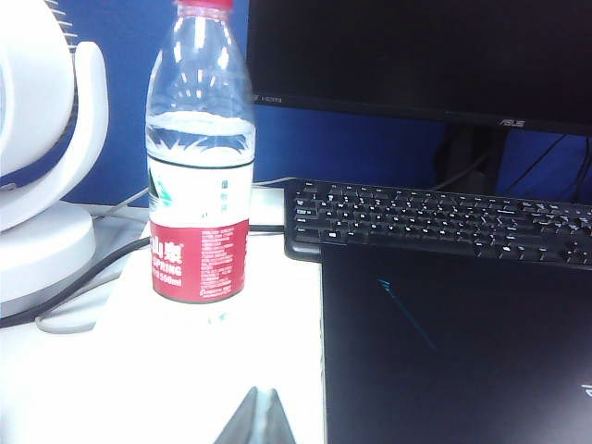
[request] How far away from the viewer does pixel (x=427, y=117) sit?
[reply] 47.5 cm
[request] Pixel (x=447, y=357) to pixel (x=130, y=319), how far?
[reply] 20.5 cm
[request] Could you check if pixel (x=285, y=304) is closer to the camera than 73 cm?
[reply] yes
